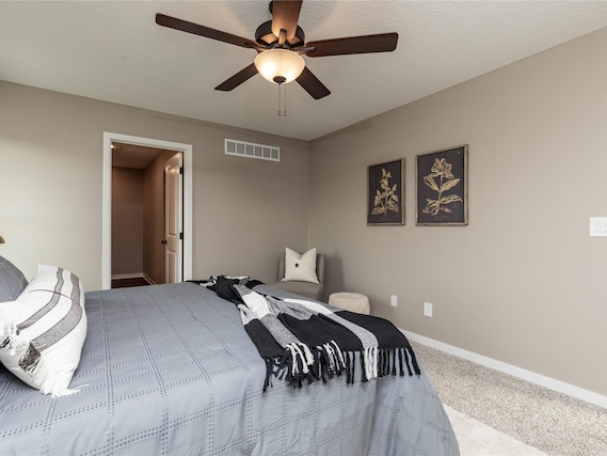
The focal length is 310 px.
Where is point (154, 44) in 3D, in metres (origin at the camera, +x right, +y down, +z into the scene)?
(-1.10, -1.34, 2.23)

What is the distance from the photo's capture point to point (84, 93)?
3.00 metres

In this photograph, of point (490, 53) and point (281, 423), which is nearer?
point (281, 423)

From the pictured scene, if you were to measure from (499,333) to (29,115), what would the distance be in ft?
15.2

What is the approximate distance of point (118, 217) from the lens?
6686 mm

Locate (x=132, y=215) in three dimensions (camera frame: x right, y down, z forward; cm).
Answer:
(-387, -29, 687)

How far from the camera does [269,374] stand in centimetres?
112

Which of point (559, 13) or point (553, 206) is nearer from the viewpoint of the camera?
point (559, 13)

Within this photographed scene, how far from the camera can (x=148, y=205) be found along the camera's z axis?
249 inches

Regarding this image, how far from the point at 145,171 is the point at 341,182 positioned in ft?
15.8

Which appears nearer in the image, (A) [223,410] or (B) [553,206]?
(A) [223,410]

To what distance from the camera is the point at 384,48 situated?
70.9 inches

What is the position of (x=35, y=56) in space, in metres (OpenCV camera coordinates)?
(-2.10, -1.34, 2.34)

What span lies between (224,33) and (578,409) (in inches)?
126

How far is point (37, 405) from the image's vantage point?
837mm

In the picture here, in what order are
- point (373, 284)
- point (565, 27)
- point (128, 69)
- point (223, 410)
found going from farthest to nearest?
point (373, 284), point (128, 69), point (565, 27), point (223, 410)

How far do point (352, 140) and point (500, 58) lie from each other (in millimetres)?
1780

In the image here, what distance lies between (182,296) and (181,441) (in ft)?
4.21

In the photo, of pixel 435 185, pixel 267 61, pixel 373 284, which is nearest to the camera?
pixel 267 61

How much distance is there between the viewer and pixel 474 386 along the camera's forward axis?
2.35 metres

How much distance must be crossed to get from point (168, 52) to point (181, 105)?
1.01 meters

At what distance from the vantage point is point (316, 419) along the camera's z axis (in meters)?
1.21

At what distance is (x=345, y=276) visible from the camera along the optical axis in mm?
4078
